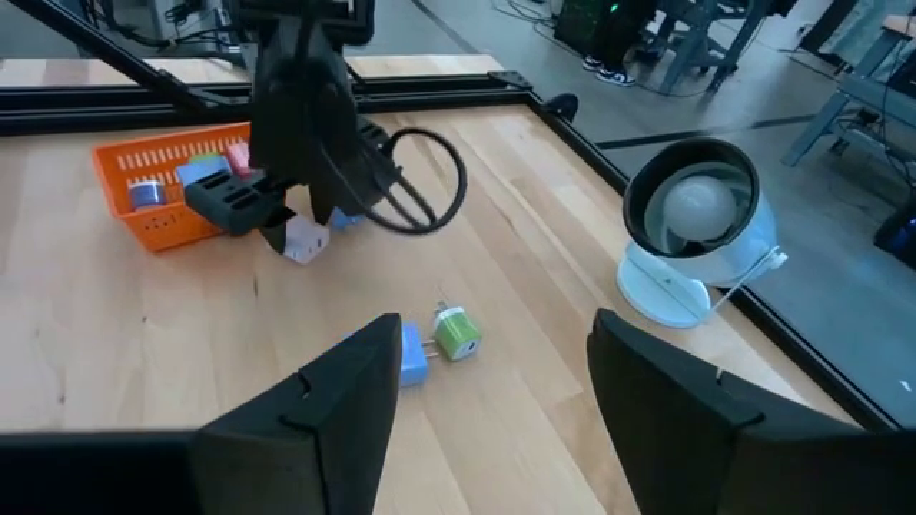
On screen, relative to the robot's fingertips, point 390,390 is lower.
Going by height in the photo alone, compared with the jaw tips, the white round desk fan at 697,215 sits higher.
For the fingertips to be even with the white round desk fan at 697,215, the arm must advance 29.3 cm.
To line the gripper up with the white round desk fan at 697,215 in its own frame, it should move 19.9 cm right and 5.4 cm down.
